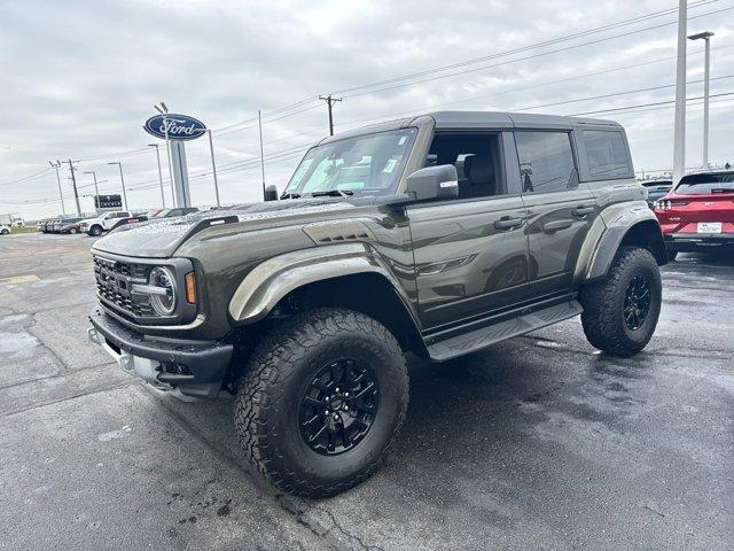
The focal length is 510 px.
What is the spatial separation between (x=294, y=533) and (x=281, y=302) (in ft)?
3.66

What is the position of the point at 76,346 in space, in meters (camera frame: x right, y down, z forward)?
(-3.24, 0.79, 5.71)

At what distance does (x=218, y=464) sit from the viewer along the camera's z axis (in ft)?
9.80

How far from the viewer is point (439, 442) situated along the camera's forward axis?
10.3 ft

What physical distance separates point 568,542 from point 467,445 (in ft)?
3.04

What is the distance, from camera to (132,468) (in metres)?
2.99

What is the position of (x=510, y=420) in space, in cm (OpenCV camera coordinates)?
(95, 96, 337)

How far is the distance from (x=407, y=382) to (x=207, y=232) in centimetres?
137

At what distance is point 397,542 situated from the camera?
2.24 meters

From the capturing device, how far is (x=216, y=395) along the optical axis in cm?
246

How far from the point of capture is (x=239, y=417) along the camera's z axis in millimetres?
2457

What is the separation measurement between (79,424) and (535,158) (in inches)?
153

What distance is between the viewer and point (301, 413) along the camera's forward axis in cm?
256

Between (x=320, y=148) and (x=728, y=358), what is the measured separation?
12.7 feet

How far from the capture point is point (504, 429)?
325cm

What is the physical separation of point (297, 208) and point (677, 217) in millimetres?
7906

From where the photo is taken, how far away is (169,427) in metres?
3.54

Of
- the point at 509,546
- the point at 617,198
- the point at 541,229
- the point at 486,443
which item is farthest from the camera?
the point at 617,198

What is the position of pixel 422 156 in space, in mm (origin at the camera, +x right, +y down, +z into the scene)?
(348, -744, 3207)

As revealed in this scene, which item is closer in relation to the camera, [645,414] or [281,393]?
[281,393]

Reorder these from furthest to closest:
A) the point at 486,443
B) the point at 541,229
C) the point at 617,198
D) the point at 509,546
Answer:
the point at 617,198 → the point at 541,229 → the point at 486,443 → the point at 509,546

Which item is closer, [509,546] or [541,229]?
[509,546]

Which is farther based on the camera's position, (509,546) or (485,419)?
(485,419)
